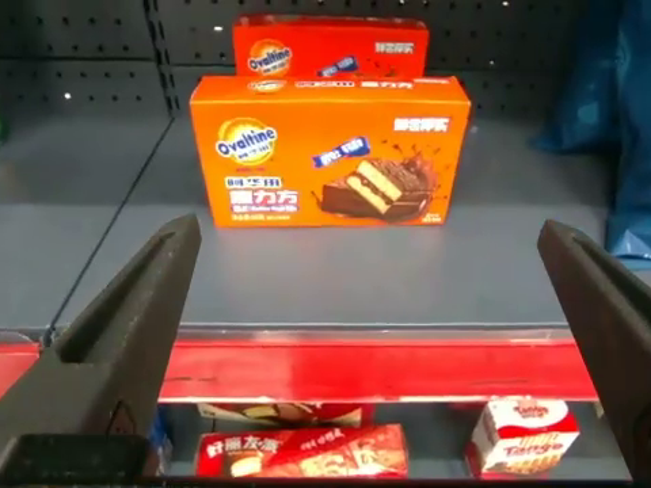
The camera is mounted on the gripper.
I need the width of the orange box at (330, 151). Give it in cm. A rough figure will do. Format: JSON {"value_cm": 11}
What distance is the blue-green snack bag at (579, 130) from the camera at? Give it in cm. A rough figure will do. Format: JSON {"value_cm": 46}
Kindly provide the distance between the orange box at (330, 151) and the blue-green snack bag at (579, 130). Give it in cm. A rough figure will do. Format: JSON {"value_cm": 30}
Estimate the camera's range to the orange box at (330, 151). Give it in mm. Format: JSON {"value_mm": 304}
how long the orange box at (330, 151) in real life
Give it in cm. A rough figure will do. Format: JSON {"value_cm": 18}
